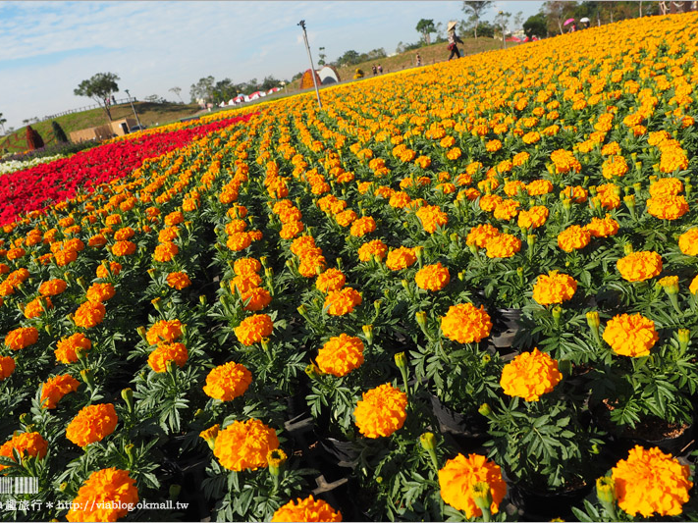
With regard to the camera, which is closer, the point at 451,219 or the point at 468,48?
the point at 451,219

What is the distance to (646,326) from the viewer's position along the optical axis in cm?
209

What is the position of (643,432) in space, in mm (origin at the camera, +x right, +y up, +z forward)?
(1827, -1059, 2430)

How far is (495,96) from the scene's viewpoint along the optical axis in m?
9.46

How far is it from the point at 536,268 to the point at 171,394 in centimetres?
297

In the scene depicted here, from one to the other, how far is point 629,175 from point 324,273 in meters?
3.68

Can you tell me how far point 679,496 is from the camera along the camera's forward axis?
1.43 metres

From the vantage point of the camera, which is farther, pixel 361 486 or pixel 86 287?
pixel 86 287

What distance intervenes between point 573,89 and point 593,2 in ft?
211

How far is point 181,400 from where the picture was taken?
2673mm

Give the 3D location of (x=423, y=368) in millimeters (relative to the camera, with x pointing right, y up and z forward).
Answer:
(526, -752, 2776)

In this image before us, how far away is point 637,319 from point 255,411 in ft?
7.47

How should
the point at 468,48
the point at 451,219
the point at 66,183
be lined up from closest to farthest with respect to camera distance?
the point at 451,219
the point at 66,183
the point at 468,48

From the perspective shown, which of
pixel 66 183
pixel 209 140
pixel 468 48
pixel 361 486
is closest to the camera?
pixel 361 486

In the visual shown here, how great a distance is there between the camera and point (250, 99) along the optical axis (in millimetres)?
45725

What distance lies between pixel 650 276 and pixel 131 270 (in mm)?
5149

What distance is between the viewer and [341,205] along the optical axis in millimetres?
4920

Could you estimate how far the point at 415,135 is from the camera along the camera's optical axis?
845 cm

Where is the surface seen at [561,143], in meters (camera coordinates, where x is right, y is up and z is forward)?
(3.52, 1.95, 6.52)

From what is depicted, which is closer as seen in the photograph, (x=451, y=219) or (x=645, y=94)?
(x=451, y=219)

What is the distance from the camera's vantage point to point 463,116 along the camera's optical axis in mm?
8909

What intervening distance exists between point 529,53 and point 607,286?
1726 centimetres

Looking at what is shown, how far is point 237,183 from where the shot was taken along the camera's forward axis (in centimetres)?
685
